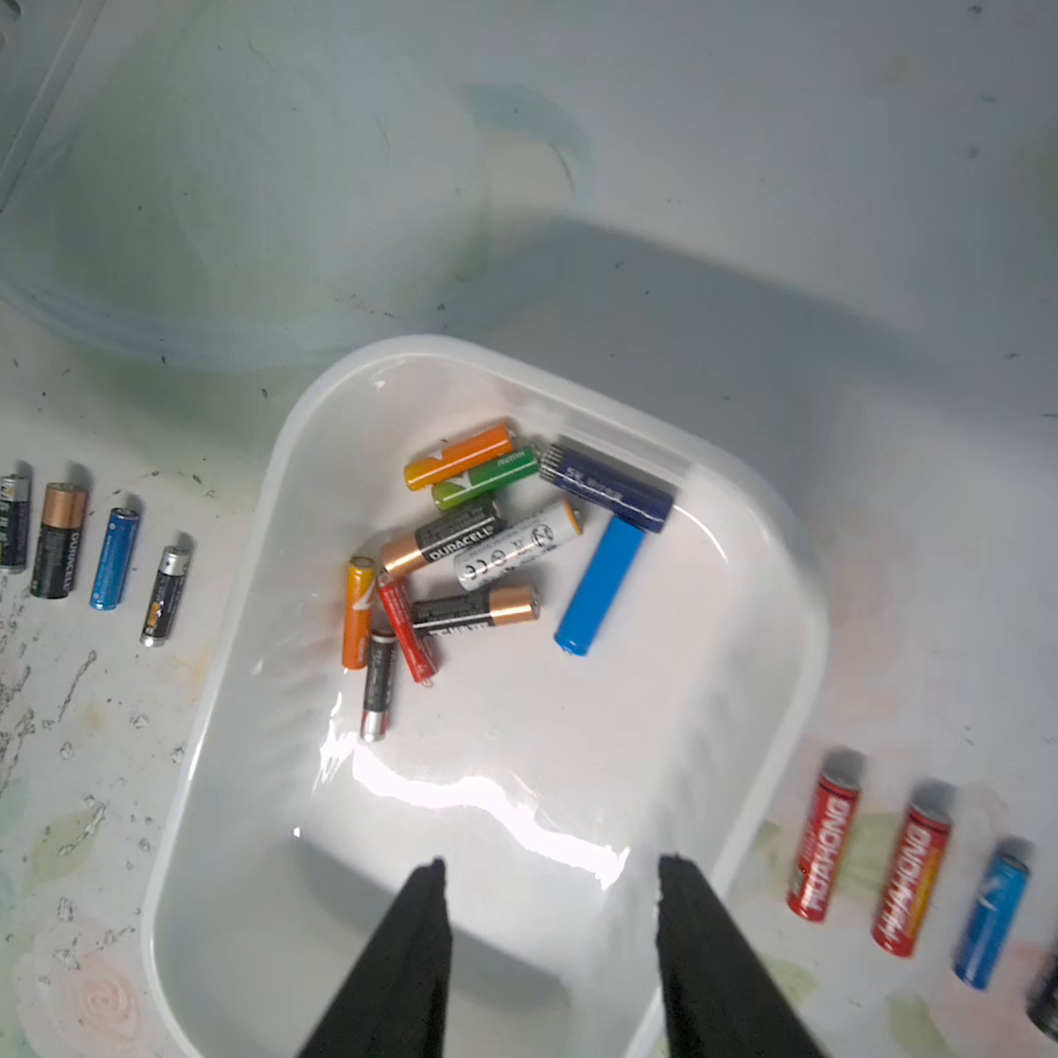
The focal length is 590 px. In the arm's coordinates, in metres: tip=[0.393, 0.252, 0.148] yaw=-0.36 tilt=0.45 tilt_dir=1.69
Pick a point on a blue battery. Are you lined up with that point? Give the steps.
Blue battery: at (1009, 875)
Where the gripper would land: (611, 657)
Error right in the picture ≈ 0.134 m
Error up in the picture ≈ -0.060 m
Picture right, in the arm's axes = (cos(yaw), sin(yaw)) = (cos(-0.36), sin(-0.36)) = (0.936, -0.352)
Picture up, in the arm's axes = (-sin(yaw), cos(yaw)) = (0.352, 0.936)
Move = error right · picture right + error up · picture up = 0.134 · (0.936, -0.352) + (-0.060) · (0.352, 0.936) = (0.104, -0.103) m
Goal = tip + move = (0.393, 0.252) + (0.104, -0.103) = (0.497, 0.149) m
Distance to move = √(0.104² + (-0.103)²) = 0.146 m
Lined up (within 0.02 m)? 0.146 ≥ 0.02, so no
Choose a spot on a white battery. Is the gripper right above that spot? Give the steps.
White battery: at (550, 526)
Where the gripper would land: (611, 657)
Error right in the picture ≈ -0.023 m
Error up in the picture ≈ 0.047 m
Picture right, in the arm's axes = (cos(yaw), sin(yaw)) = (cos(-0.36), sin(-0.36)) = (0.936, -0.352)
Picture up, in the arm's axes = (-sin(yaw), cos(yaw)) = (0.352, 0.936)
Move = error right · picture right + error up · picture up = -0.023 · (0.936, -0.352) + 0.047 · (0.352, 0.936) = (-0.005, 0.052) m
Goal = tip + move = (0.393, 0.252) + (-0.005, 0.052) = (0.388, 0.304) m
Distance to move = √((-0.005)² + 0.052²) = 0.052 m
Lined up (within 0.02 m)? 0.052 ≥ 0.02, so no
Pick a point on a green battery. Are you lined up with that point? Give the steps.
Green battery: at (515, 465)
Where the gripper would land: (611, 657)
Error right in the picture ≈ -0.035 m
Error up in the picture ≈ 0.068 m
Picture right, in the arm's axes = (cos(yaw), sin(yaw)) = (cos(-0.36), sin(-0.36)) = (0.936, -0.352)
Picture up, in the arm's axes = (-sin(yaw), cos(yaw)) = (0.352, 0.936)
Move = error right · picture right + error up · picture up = -0.035 · (0.936, -0.352) + 0.068 · (0.352, 0.936) = (-0.009, 0.076) m
Goal = tip + move = (0.393, 0.252) + (-0.009, 0.076) = (0.384, 0.328) m
Distance to move = √((-0.009)² + 0.076²) = 0.077 m
Lined up (within 0.02 m)? 0.077 ≥ 0.02, so no
